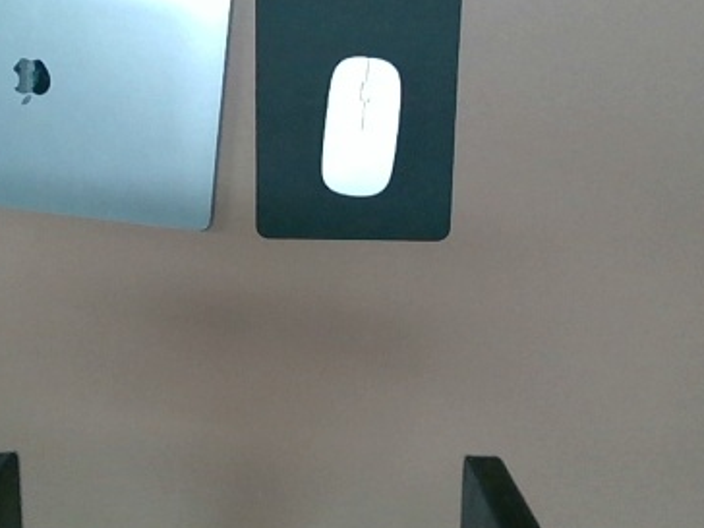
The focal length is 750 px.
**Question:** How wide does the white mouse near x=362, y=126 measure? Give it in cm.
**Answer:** 5.9

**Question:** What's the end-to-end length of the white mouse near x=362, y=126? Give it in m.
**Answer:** 0.116

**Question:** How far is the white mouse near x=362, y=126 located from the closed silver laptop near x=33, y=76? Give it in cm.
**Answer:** 26.9

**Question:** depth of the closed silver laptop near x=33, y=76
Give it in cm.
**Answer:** 60.3

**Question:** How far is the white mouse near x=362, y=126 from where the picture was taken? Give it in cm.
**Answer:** 61.5

